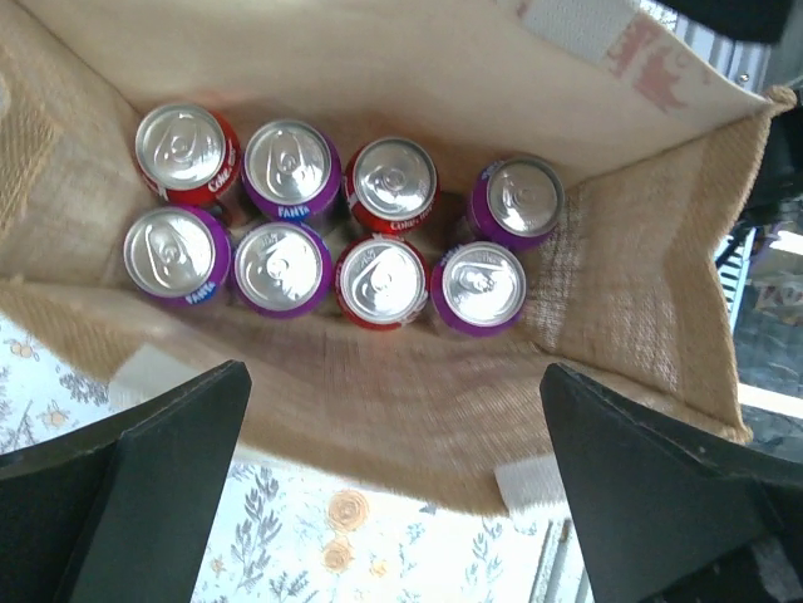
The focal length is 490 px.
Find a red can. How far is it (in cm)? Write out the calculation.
Pixel: (392, 175)
Edge pixels: (391, 138), (391, 233)
Apparent span = 233 − 138 = 95 px
Actual span ≈ 6.0 cm
Distance = focal length × actual span / apparent span = 490 × 6.0 / 95 = 30.9 cm
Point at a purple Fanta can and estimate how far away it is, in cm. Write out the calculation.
Pixel: (478, 288)
Edge pixels: (430, 288), (526, 288)
Apparent span = 526 − 430 = 96 px
Actual span ≈ 6.1 cm
Distance = focal length × actual span / apparent span = 490 × 6.1 / 96 = 31.1 cm
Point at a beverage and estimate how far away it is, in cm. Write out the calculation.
Pixel: (177, 250)
Edge pixels: (124, 256), (230, 256)
Apparent span = 230 − 124 = 106 px
Actual span ≈ 6.2 cm
Distance = focal length × actual span / apparent span = 490 × 6.2 / 106 = 28.7 cm
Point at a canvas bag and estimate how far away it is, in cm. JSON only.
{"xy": [609, 298], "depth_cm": 27.4}
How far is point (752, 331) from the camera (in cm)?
46.6
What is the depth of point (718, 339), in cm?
20.0
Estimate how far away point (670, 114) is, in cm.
21.9
